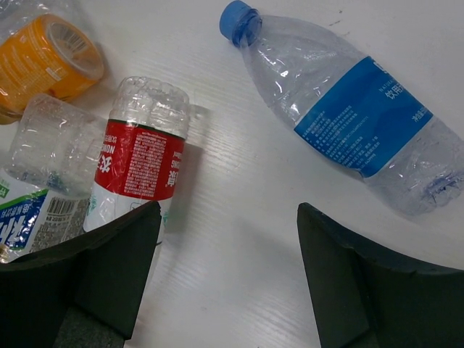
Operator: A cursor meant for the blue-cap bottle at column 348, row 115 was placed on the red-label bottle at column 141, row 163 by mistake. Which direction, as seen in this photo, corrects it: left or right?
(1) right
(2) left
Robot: (1)
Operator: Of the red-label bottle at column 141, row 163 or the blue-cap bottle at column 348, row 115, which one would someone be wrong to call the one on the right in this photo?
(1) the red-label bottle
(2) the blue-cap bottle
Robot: (1)
